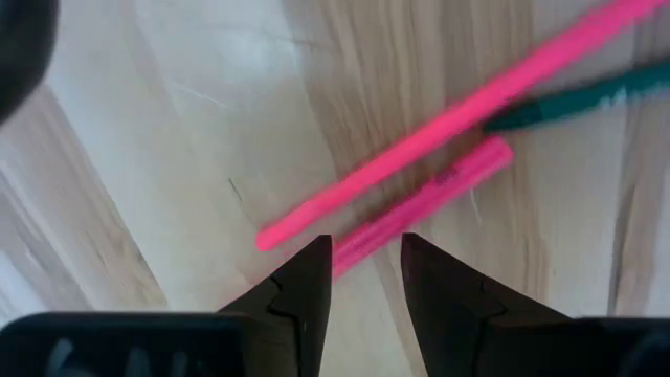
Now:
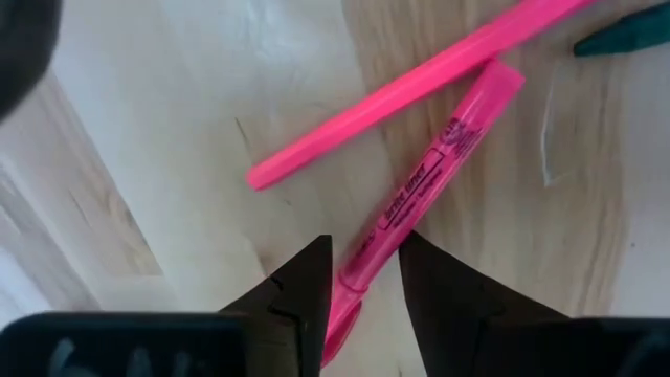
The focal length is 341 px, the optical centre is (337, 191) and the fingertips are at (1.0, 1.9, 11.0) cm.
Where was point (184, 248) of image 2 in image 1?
[187, 282]
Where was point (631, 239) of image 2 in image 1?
[552, 268]
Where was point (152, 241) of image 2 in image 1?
[159, 277]
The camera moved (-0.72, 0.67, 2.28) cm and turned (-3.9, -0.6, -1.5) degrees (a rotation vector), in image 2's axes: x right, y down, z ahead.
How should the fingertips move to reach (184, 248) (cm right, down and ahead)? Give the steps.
Match in image 1: (187, 282)
Lens distortion: small
Without the rotation = (187, 282) rotated by (3.9, 0.6, 1.5) degrees = (191, 253)
Shift in x = 191 - 184 = 7 px, too small to triangulate
Estimated depth ≈ 12.5 cm
Right of the camera = (x - centre x) × depth / focal length = (184 - 337) × 12.5 / 341 = -5.6 cm
Down from the camera = (y - centre y) × depth / focal length = (248 - 191) × 12.5 / 341 = 2.1 cm
From the fingertips = (right, down, depth) - fingertips = (-5.6, 2.1, 12.5) - (1.0, 1.9, 11.0) = (-6.6, 0.2, 1.5) cm
Would the fingertips close on that exact spot? no
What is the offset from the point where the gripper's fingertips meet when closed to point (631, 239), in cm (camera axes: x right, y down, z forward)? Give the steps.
Match in image 1: (552, 268)
Lens distortion: small
Without the rotation = (552, 268) rotated by (3.9, 0.6, 1.5) degrees = (552, 250)
Shift in x = 552 - 631 = -79 px
Pixels from centre = 552 - 337 = 215 px
Depth = (focal length × move right - pixels from centre × move ahead) / shift = (341 × (-0.72) - 215 × 2.28) / (-79) = (-245.52 - 490.2) / (-79) = -735.72 / (-79) = 9.3 cm
Right of the camera ≈ 8.2 cm
Down from the camera ≈ 1.3 cm
From the fingertips = (right, down, depth) - fingertips = (8.2, 1.3, 9.3) - (1.0, 1.9, 11.0) = (7.2, -0.6, -1.7) cm
Would the fingertips close on that exact spot? no
